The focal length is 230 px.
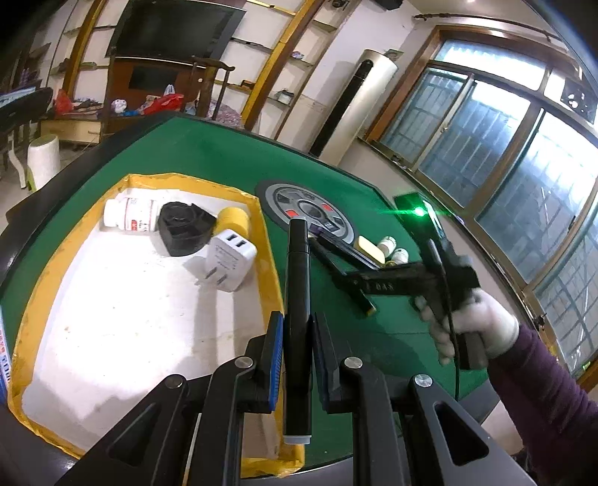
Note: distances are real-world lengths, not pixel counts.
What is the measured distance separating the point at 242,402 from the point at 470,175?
1.756 m

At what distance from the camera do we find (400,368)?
0.239 m

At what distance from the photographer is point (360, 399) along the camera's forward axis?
6.0 centimetres

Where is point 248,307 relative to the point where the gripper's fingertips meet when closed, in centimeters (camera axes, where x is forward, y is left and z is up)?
(7.5, 4.3, -1.1)

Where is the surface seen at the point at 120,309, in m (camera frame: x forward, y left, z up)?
(0.139, 0.137, -0.040)

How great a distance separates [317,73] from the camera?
1727 mm

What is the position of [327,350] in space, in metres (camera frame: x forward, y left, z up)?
(0.087, -0.013, -0.037)

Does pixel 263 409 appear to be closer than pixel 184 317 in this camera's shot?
Yes

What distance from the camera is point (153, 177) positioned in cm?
22.8

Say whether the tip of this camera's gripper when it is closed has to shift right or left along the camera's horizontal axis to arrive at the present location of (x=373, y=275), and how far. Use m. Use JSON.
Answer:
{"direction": "right", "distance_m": 0.080}

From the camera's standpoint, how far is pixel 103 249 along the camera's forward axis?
0.160 metres

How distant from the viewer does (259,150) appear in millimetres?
582

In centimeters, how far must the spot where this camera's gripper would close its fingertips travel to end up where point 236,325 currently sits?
7.9

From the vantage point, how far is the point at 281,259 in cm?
29.0

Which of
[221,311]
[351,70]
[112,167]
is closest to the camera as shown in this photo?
[221,311]

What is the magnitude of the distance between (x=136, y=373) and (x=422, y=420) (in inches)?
6.52

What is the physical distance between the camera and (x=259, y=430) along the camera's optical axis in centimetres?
12.8

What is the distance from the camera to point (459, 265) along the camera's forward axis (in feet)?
0.560

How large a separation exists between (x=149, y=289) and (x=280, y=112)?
228.3 cm

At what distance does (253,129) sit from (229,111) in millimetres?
353

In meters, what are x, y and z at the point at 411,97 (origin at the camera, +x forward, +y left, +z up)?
(1.606, -1.131, 1.554)

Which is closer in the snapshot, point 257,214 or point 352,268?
point 257,214

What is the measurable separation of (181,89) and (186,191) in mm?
2151

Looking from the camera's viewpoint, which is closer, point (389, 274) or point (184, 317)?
point (184, 317)

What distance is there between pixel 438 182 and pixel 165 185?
5.710ft

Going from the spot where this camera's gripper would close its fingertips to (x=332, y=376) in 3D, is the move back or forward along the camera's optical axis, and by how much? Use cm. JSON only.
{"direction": "back", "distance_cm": 5.8}

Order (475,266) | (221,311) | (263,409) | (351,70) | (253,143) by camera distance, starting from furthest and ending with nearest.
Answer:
(351,70) > (475,266) > (253,143) > (221,311) > (263,409)
